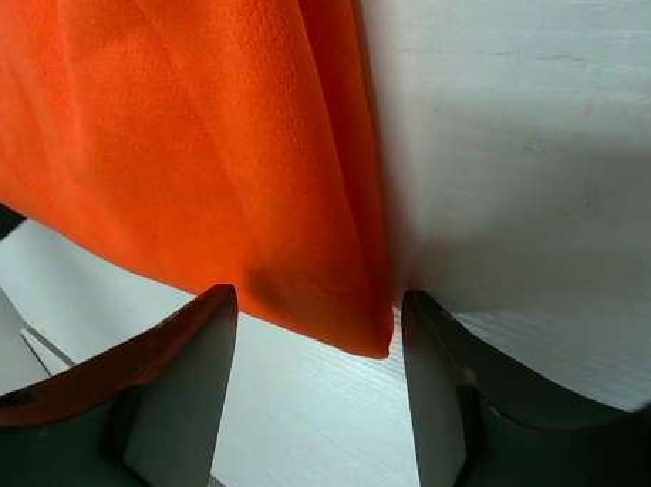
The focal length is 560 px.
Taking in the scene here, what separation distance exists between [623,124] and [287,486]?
31.7 cm

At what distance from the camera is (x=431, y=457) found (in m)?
0.103

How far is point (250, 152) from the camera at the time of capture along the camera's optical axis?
0.120 m

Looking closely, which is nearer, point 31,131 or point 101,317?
point 31,131

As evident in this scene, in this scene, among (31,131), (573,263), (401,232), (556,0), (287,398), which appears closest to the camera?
(556,0)

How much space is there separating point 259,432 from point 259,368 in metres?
0.079

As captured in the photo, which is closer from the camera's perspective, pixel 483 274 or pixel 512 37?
pixel 512 37

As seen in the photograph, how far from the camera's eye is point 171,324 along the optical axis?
11.4 cm

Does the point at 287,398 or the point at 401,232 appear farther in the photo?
the point at 287,398

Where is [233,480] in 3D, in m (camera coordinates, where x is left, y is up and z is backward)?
(0.073, -0.189, -0.444)

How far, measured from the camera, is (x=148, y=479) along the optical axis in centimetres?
8.2

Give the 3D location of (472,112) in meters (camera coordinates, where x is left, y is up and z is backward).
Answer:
(-0.027, 0.024, -0.103)

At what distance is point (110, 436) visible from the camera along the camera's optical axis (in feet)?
0.226

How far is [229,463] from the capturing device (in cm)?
42.0

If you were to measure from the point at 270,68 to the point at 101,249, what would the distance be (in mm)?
129

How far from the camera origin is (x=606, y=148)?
0.089m

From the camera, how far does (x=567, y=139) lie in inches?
3.65

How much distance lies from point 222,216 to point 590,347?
95 mm

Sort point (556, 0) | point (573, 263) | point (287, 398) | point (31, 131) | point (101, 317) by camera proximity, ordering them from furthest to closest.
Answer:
point (101, 317), point (287, 398), point (31, 131), point (573, 263), point (556, 0)

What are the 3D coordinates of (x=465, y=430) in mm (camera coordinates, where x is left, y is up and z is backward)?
(-19, -25, -74)

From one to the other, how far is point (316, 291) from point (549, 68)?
0.259 ft

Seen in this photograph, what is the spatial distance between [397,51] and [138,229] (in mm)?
106

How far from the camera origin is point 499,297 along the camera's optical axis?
12.6 centimetres
